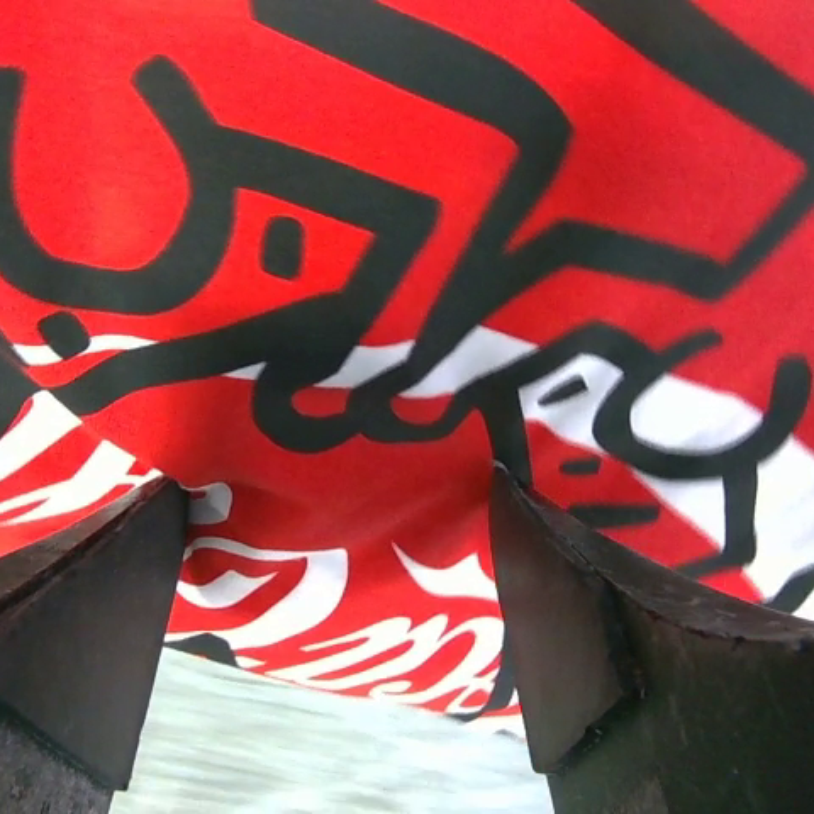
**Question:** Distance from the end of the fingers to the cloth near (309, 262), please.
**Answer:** 57 mm

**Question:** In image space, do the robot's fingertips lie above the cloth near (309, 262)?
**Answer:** no

